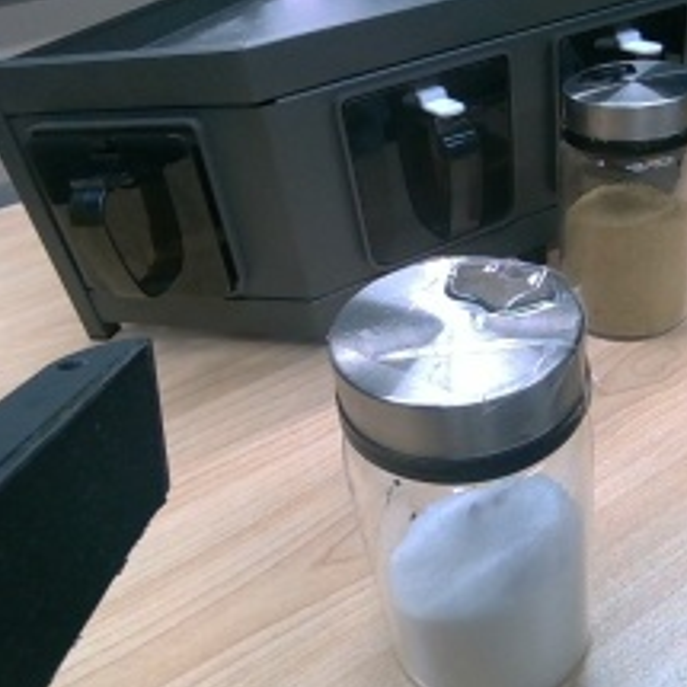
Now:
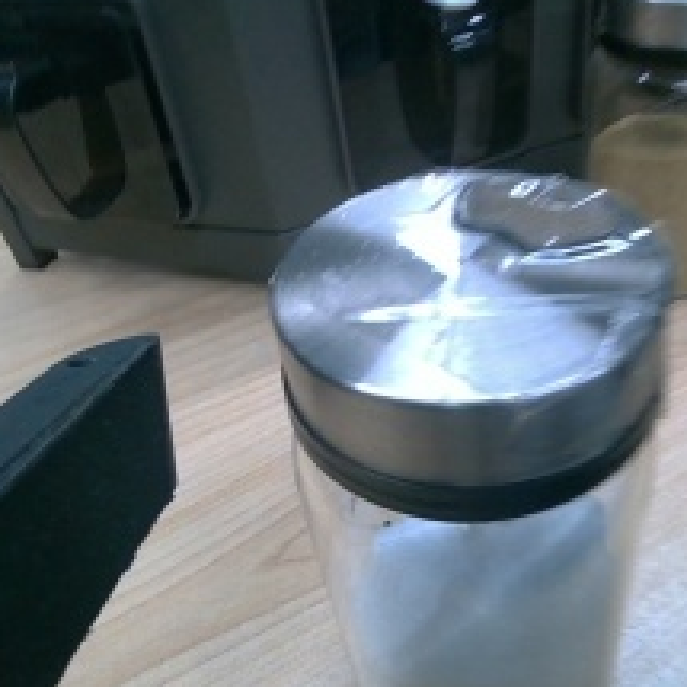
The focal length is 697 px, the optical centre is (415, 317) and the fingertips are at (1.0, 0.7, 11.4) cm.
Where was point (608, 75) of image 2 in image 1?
[573, 159]
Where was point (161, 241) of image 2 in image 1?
[211, 311]
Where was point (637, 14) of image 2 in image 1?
[590, 115]
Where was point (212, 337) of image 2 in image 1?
[259, 388]
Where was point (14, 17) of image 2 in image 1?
[99, 142]
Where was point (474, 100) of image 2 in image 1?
[466, 185]
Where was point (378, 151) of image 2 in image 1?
[389, 232]
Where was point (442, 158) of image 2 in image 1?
[443, 231]
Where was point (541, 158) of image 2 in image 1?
[525, 225]
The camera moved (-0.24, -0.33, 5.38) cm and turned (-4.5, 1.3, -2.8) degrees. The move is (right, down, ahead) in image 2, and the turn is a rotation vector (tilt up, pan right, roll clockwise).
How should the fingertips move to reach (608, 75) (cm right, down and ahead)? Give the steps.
Match in image 1: (573, 159)
Lens distortion: small
With the camera's turn undone = (573, 159) rotated by (4.5, -1.3, 2.8) degrees = (569, 109)
Disparity in x = 569 - 608 = -39 px
Pixels from centre = 569 - 415 = 154 px
Depth = (focal length * move right - pixels from centre * move ahead) / disparity = (697 * (-0.24) - 154 * 5.38) / (-39) = (-167.28 - 828.52) / (-39) = -995.8 / (-39) = 25.5 cm
Right of the camera = (x - centre x) * depth / focal length = (608 - 415) * 25.5 / 697 = 7.1 cm
Down from the camera = (y - centre y) * depth / focal length = (75 - 317) * 25.5 / 697 = -8.9 cm
From the fingertips = (right, down, depth) - fingertips = (7.1, -8.9, 25.5) - (1.0, 0.7, 11.4) = (6.1, -9.6, 14.1) cm
Would closing now pinch that exact spot? no
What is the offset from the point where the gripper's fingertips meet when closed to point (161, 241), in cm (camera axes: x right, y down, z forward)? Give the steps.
Match in image 1: (211, 311)
Lens distortion: small
With the camera's turn undone = (211, 311) rotated by (4.5, -1.3, 2.8) degrees = (195, 245)
Disparity in x = 195 - 161 = 34 px
Pixels from centre = 195 - 415 = -220 px
Depth = (focal length * move right - pixels from centre * move ahead) / disparity = (697 * (-0.24) - (-220) * 5.38) / 34 = (-167.28 - (-1183.6)) / 34 = 1016.32 / 34 = 29.9 cm
Right of the camera = (x - centre x) * depth / focal length = (161 - 415) * 29.9 / 697 = -10.9 cm
Down from the camera = (y - centre y) * depth / focal length = (241 - 317) * 29.9 / 697 = -3.3 cm
From the fingertips = (right, down, depth) - fingertips = (-10.9, -3.3, 29.9) - (1.0, 0.7, 11.4) = (-11.9, -4.0, 18.5) cm
Would closing now pinch that exact spot? no
